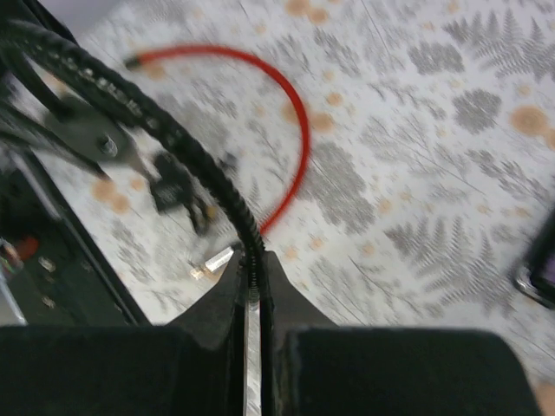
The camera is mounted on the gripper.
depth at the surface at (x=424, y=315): 43.3 cm
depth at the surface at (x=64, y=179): 55.9 cm
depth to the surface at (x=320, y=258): 46.8 cm
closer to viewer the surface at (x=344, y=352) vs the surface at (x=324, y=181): the surface at (x=344, y=352)
